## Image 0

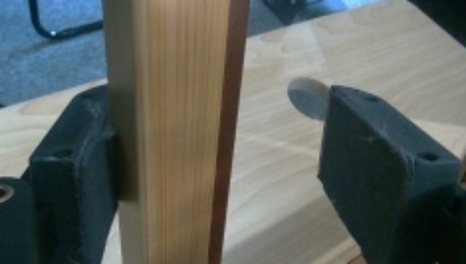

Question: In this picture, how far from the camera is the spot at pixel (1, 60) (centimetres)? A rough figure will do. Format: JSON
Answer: {"value_cm": 100}

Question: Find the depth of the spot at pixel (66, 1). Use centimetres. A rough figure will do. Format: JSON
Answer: {"value_cm": 119}

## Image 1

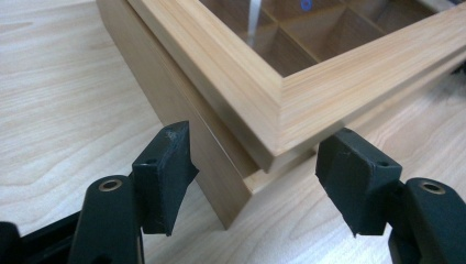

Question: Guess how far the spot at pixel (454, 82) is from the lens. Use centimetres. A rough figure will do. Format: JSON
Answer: {"value_cm": 27}

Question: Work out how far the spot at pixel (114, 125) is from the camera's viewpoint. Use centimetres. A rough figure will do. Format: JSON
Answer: {"value_cm": 18}

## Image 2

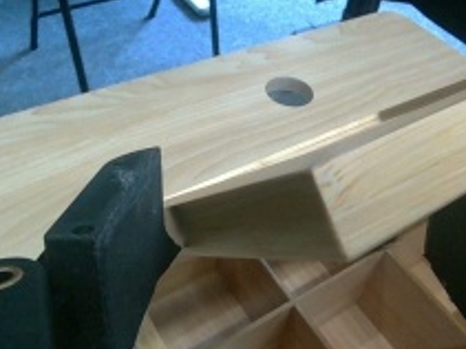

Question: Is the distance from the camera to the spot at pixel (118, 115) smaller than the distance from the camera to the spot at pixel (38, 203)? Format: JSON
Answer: {"value": false}

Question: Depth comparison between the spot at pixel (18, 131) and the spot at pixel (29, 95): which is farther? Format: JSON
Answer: {"value": "spot at pixel (29, 95)"}

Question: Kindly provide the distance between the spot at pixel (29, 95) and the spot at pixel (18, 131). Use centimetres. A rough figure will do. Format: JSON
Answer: {"value_cm": 100}

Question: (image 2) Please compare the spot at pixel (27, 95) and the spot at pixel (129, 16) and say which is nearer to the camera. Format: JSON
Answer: {"value": "spot at pixel (27, 95)"}

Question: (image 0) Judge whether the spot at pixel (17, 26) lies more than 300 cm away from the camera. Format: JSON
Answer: {"value": false}

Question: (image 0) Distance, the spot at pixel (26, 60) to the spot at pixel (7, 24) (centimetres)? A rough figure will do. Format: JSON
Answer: {"value_cm": 14}

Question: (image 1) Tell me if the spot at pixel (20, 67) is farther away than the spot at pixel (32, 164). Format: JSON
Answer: {"value": true}

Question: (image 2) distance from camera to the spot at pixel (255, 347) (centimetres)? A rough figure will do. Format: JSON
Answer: {"value_cm": 26}

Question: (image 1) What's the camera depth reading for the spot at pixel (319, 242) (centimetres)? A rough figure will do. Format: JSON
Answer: {"value_cm": 16}

